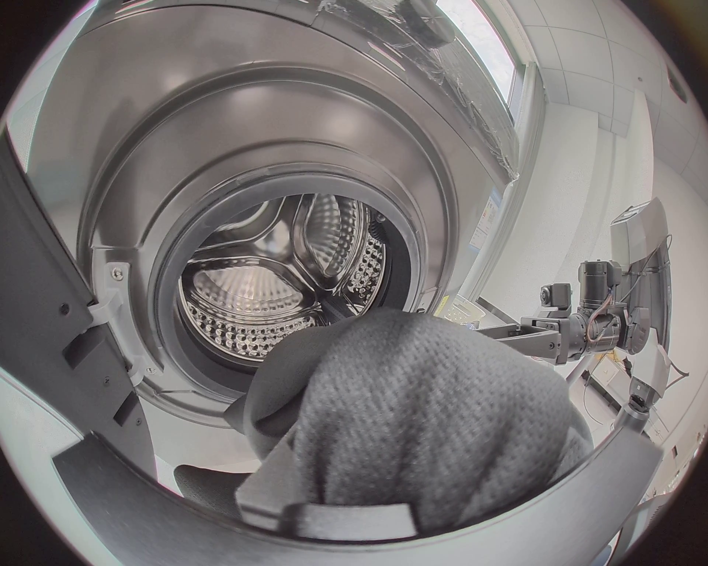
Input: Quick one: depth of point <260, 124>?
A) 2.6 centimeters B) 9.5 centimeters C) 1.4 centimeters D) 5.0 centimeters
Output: B)
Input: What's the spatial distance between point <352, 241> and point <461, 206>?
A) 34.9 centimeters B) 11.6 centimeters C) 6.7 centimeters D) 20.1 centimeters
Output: A)
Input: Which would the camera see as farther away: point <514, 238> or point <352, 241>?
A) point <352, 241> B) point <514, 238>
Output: B)
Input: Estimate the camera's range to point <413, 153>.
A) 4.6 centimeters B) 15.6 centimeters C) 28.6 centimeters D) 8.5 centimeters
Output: B)
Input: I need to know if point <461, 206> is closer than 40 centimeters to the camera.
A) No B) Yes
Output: B)
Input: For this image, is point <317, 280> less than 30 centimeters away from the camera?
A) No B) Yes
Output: A)
